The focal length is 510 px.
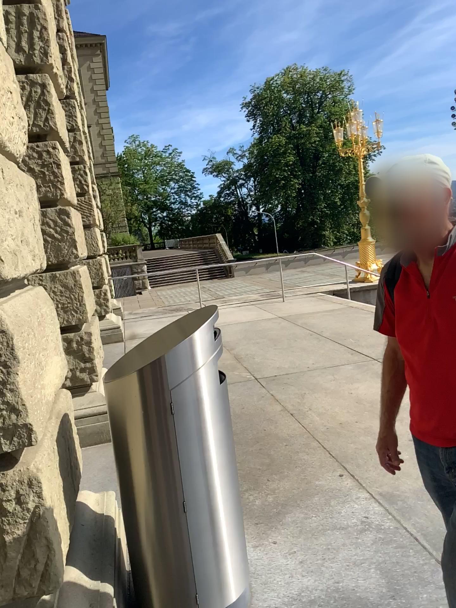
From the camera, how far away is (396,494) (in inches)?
112

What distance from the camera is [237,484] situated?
3.15 metres

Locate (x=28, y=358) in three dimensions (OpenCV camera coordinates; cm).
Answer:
(-71, 22, 182)

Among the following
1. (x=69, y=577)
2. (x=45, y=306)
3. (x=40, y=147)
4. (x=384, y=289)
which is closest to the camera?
(x=384, y=289)

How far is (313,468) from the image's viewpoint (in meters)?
3.26

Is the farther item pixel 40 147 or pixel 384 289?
pixel 40 147

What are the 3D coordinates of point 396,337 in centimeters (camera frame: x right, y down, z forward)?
(52, 12, 155)

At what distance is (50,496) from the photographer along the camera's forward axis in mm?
1691

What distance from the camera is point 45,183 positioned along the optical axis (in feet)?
13.2

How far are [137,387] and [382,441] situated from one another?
88 cm

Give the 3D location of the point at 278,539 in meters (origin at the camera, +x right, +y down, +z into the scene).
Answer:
(0.26, 1.22, 2.56)

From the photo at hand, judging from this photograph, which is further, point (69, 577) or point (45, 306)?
point (45, 306)

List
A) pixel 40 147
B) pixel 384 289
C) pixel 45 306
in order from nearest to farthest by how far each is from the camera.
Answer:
pixel 384 289, pixel 45 306, pixel 40 147

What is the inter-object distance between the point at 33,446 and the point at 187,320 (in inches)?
30.1

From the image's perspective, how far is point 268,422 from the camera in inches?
161

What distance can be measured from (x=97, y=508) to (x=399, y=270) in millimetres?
1819

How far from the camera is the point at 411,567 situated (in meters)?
2.24

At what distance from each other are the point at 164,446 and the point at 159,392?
0.69 ft

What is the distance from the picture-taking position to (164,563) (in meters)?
1.94

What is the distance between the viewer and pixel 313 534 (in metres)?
2.57

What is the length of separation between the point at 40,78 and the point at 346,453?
144 inches

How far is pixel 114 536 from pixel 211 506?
551 millimetres
